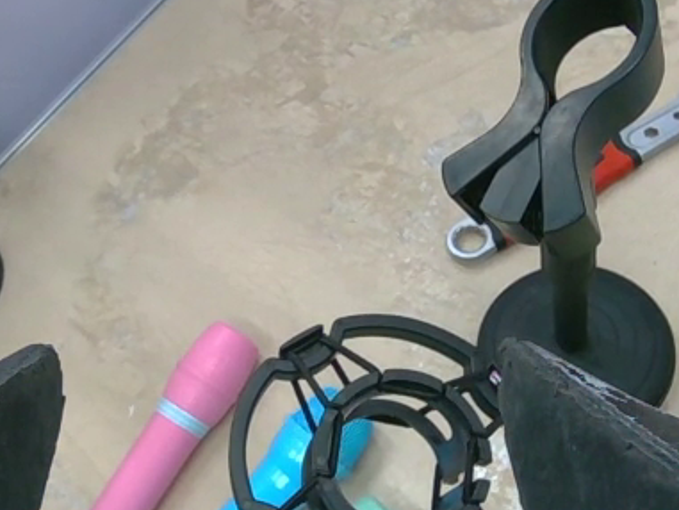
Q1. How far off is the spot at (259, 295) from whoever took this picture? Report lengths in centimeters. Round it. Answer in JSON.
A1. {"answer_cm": 55}

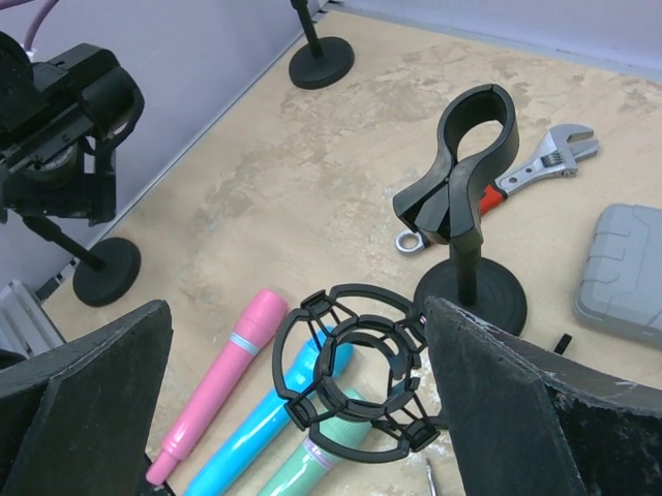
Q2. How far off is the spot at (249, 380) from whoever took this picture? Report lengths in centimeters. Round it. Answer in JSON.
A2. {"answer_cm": 50}

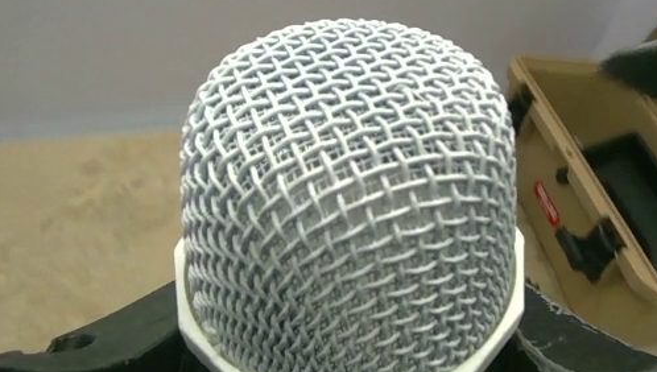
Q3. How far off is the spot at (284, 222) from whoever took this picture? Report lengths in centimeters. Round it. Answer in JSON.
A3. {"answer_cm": 6}

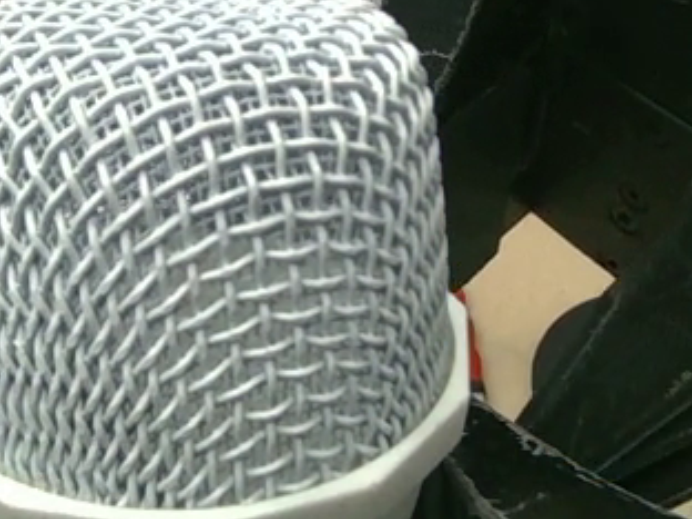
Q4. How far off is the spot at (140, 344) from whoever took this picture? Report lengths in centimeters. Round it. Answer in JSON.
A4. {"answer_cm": 7}

